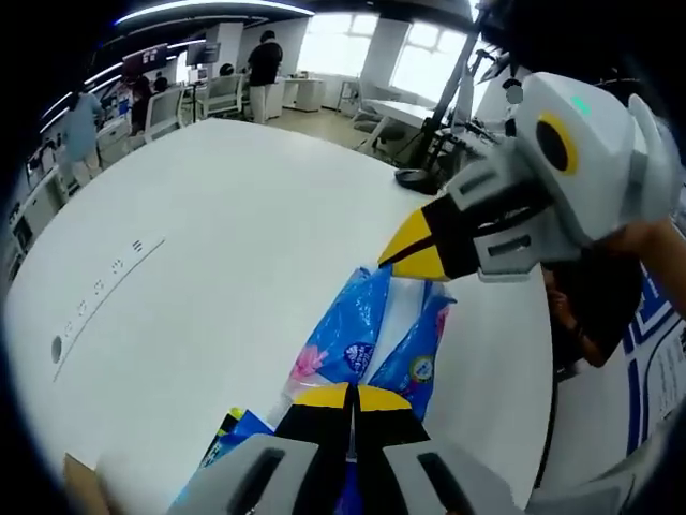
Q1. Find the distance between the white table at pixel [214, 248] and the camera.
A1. about 9.0 in

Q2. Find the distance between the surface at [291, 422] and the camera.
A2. about 2.6 in

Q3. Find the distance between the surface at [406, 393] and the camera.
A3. about 4.8 in

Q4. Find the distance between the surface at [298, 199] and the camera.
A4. about 12.5 in

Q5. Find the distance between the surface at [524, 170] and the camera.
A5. about 3.5 in

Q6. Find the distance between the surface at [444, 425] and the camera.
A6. about 6.5 in

